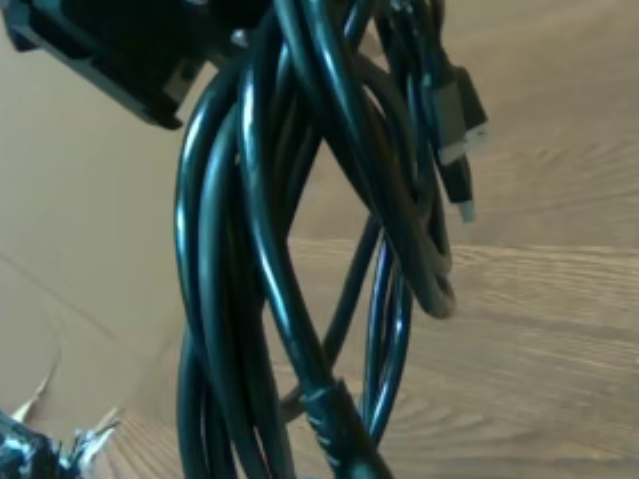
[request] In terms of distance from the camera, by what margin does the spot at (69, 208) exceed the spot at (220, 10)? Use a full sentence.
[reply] The distance from the camera to the spot at (69, 208) exceeds that to the spot at (220, 10) by 77.6 cm.
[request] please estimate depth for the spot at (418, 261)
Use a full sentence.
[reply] From where the picture was taken, the spot at (418, 261) is about 13.1 cm away.
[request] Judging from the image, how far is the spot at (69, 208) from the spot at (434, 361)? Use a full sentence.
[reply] Measured in 3D, the distance from the spot at (69, 208) to the spot at (434, 361) is 56.3 cm.
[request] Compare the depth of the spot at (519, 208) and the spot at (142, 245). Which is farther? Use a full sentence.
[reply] Measured from the camera, the farther of the spot at (519, 208) and the spot at (142, 245) is the spot at (142, 245).
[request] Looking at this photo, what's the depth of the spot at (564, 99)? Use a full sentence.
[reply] Measured from the camera, the spot at (564, 99) is 76.2 cm away.
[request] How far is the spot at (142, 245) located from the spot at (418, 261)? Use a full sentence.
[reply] The spot at (142, 245) and the spot at (418, 261) are 95.1 cm apart.
